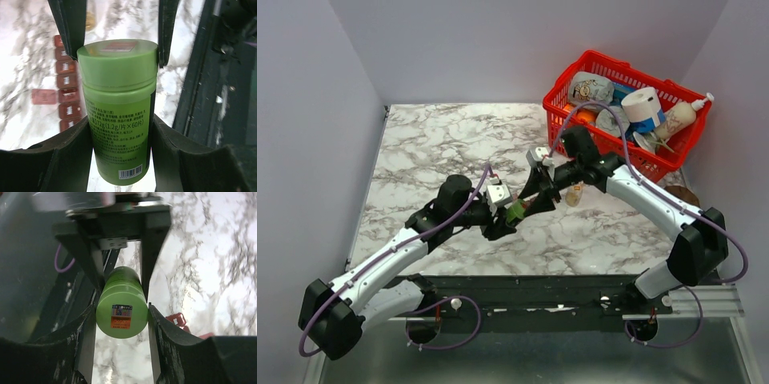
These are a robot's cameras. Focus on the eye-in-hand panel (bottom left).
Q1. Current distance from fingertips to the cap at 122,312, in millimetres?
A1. 7 mm

